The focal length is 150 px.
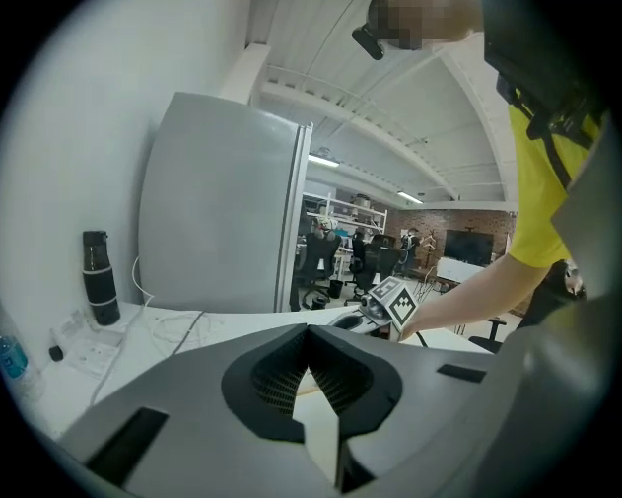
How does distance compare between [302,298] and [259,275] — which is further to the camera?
[302,298]

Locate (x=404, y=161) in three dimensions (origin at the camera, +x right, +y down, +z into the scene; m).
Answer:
(1.974, -1.853, 2.572)

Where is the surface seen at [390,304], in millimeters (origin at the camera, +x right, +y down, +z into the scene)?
(135, 93, 226)

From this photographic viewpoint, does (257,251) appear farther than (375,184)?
No

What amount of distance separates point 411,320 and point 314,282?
2229 mm

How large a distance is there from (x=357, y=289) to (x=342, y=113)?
2.81m

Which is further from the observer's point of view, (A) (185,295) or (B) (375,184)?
(B) (375,184)

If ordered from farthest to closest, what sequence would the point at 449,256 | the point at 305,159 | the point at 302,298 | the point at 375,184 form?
the point at 375,184
the point at 449,256
the point at 302,298
the point at 305,159

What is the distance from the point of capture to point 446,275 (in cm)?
145.3

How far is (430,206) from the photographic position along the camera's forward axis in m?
3.63

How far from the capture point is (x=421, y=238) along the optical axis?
150.20 inches

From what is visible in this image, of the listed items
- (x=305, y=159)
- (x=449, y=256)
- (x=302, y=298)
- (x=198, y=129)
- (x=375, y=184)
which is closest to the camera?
(x=198, y=129)

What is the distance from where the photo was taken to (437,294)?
2.92 metres

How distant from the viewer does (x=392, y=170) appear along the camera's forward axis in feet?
10.16

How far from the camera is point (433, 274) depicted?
1606mm

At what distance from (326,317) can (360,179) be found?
4180mm

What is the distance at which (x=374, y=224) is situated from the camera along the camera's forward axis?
3906mm

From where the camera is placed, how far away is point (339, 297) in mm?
2428

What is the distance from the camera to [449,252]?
9.522ft

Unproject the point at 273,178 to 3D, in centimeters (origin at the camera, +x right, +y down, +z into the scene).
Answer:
(-13.4, -25.1, 49.6)

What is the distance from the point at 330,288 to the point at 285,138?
2.26 m

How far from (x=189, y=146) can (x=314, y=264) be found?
1924 mm

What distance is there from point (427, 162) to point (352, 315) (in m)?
3.65
